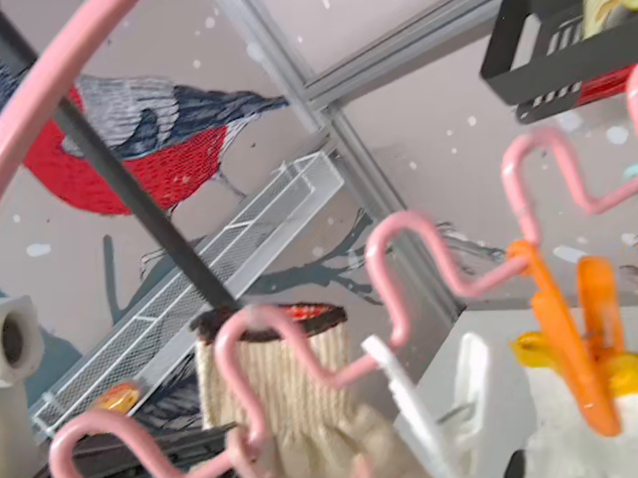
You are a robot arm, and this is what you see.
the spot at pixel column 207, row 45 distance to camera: 872 millimetres
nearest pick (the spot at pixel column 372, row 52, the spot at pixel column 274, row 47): the spot at pixel column 372, row 52
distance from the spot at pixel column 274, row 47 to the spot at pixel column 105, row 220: 329 millimetres
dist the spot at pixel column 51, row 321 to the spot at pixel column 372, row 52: 490 millimetres
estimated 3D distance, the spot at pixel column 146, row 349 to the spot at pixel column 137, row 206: 353 millimetres
